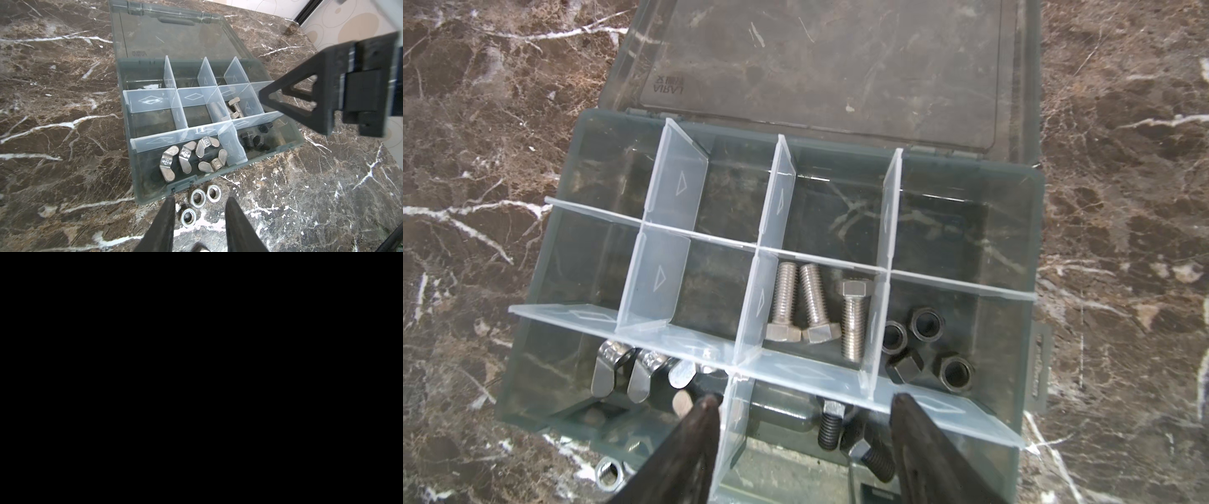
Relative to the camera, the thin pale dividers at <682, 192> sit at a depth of 19.9 centimetres.
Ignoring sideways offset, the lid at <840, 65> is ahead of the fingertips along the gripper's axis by 20.6 centimetres.
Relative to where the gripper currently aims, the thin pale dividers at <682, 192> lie 8.4 centimetres to the left and 3.2 centimetres up.
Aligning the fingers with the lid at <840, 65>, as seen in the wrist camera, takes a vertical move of 10.9 centimetres up.
